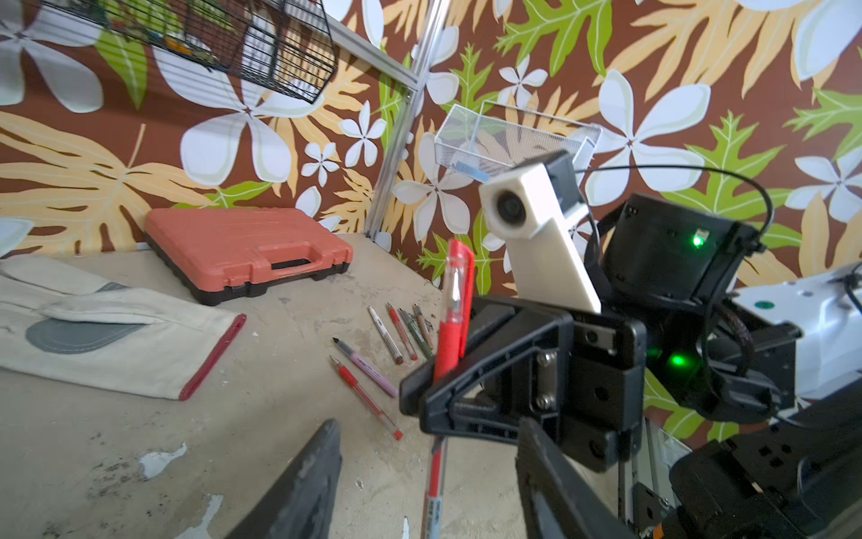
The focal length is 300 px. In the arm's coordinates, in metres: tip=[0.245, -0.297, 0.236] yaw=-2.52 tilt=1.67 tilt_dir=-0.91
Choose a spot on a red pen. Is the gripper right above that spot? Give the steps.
Red pen: pixel (436, 480)
Where the gripper would land: below the picture
Gap right in the picture ≈ 0.021 m
Gap up in the picture ≈ 0.024 m
Picture right, in the arm's axes = (cos(yaw), sin(yaw)) = (cos(-2.52), sin(-2.52)) = (-0.813, -0.582)
Picture up, in the arm's axes = (-sin(yaw), cos(yaw)) = (0.582, -0.813)
Move = gap right · picture right + gap up · picture up = 0.021 · (-0.813, -0.582) + 0.024 · (0.582, -0.813) = (-0.003, -0.032) m
New position = tip + move = (0.245, -0.297) + (-0.003, -0.032) = (0.242, -0.329) m
Length of the move = √((-0.003)² + (-0.032)²) = 0.032 m
Lined up (within 0.02 m)? 0.032 ≥ 0.02, so no
